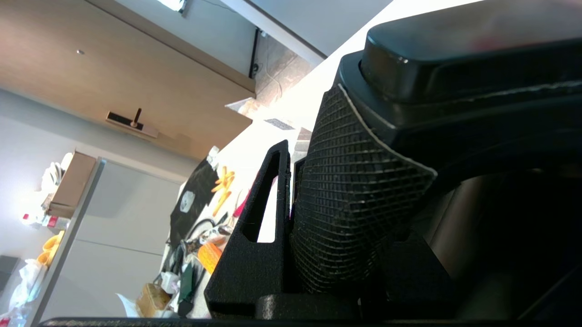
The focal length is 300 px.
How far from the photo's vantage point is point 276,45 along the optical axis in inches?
122.64

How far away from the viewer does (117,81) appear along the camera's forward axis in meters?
2.23

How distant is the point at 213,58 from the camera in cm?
300.4

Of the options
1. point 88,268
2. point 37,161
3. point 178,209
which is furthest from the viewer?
point 37,161

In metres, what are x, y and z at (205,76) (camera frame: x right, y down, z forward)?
(-0.840, -0.900, 2.858)

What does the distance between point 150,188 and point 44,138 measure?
29.18 inches

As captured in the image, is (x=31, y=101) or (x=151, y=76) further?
(x=151, y=76)

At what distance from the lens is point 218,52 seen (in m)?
3.26

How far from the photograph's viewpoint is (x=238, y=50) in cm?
348.7

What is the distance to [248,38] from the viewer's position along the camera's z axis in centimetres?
369.6

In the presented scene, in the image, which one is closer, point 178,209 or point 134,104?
point 178,209

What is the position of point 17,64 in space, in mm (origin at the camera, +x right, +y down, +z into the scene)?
(-1742, -667, 1848)

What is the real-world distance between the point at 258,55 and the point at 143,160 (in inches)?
75.80

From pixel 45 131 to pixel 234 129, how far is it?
1418 millimetres

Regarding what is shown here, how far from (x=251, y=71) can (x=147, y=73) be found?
1.34m

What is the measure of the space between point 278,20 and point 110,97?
4.498 feet

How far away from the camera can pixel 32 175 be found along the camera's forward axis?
1801 millimetres

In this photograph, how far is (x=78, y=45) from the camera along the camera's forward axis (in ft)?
6.95

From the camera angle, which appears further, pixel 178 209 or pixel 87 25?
pixel 87 25

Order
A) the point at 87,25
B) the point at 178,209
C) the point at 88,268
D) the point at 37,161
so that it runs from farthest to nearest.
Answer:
the point at 87,25 > the point at 37,161 > the point at 88,268 > the point at 178,209

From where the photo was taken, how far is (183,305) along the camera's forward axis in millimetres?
690

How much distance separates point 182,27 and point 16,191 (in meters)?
2.15

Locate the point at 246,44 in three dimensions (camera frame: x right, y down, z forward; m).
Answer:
(-0.561, -1.551, 3.632)
